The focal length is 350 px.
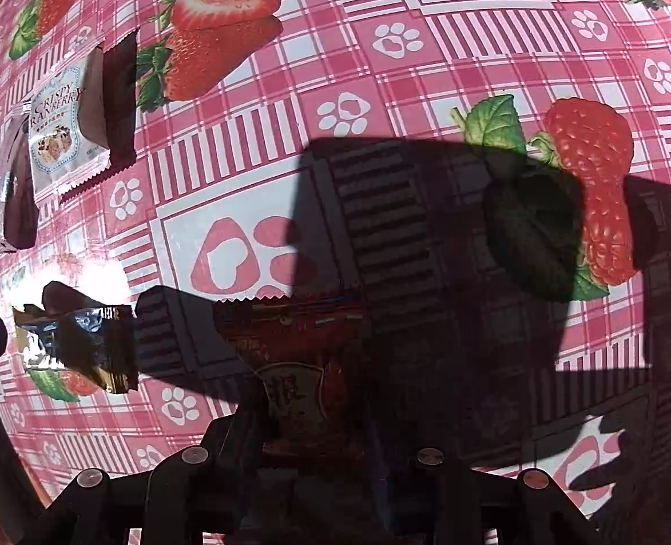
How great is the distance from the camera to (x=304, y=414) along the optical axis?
100mm

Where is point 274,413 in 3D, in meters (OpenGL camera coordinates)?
(-0.018, -0.042, -0.100)

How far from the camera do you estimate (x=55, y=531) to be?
0.120 feet

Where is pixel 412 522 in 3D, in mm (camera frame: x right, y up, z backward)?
(17, -50, -57)

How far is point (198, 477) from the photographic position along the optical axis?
61mm

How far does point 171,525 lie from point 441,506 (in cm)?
4.9

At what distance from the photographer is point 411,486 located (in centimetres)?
6.3

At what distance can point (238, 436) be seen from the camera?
7.9 centimetres

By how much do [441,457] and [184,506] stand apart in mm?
54

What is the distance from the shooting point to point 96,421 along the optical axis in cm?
14.7

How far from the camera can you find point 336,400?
0.327ft

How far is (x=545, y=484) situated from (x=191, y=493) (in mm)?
74

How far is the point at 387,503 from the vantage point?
0.061 meters

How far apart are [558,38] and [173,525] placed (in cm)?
20.6
